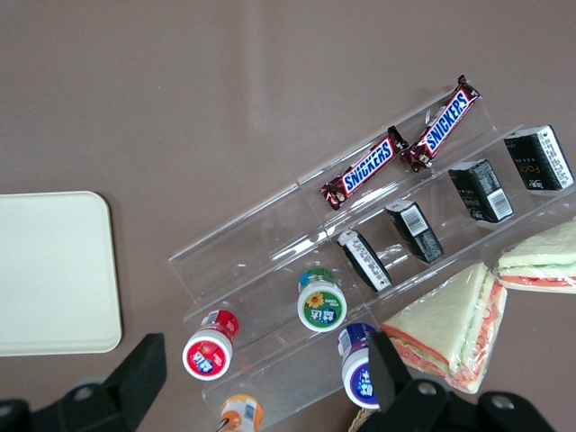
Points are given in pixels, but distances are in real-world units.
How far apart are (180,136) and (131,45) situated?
6.02 inches

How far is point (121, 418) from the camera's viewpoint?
0.261ft

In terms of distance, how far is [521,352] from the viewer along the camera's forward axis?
56.2 centimetres

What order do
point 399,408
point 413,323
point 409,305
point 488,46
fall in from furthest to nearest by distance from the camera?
point 488,46, point 409,305, point 413,323, point 399,408

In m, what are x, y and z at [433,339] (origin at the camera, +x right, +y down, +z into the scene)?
(0.140, 0.122, 0.341)

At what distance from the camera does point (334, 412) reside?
577mm

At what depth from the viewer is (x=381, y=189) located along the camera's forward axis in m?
0.534

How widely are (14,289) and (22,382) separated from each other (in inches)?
6.48

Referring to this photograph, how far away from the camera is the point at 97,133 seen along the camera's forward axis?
536mm

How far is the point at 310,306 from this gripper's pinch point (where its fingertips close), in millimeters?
242

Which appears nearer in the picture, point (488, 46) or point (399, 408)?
point (399, 408)

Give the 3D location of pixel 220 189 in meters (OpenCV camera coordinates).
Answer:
(-0.112, -0.042, 0.542)

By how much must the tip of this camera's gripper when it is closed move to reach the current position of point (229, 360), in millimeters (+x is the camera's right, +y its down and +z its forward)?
(-63, 112, 243)

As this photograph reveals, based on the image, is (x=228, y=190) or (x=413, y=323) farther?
(x=228, y=190)

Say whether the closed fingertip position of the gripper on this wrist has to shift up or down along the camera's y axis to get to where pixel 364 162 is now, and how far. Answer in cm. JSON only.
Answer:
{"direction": "up", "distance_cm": 12.9}

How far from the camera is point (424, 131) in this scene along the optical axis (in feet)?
1.588

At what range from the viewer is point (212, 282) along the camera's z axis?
0.559 m

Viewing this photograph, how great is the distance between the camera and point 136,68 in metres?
0.523

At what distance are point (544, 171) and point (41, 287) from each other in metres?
0.744

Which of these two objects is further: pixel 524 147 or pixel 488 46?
pixel 488 46

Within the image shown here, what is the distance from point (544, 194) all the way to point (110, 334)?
0.674m

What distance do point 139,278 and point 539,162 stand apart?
1.909ft

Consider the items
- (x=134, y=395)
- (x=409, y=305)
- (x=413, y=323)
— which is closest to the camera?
(x=134, y=395)

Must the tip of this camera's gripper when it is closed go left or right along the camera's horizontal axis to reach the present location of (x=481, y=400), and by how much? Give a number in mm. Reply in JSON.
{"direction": "right", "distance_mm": 60}

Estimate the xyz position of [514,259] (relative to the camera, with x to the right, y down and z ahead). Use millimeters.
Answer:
(238, 46, 368)

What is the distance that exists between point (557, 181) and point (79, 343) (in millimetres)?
727

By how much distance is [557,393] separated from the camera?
56.9 cm
